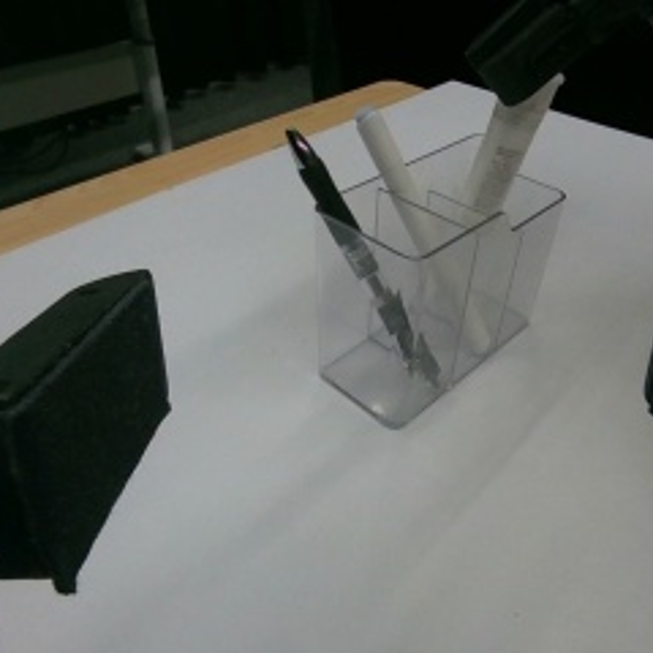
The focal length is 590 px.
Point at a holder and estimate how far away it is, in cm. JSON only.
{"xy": [458, 270], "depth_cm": 25.5}
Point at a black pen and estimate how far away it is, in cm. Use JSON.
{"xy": [417, 360], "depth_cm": 26.9}
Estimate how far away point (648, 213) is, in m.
0.47
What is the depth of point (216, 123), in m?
2.31
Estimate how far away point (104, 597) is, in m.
0.23
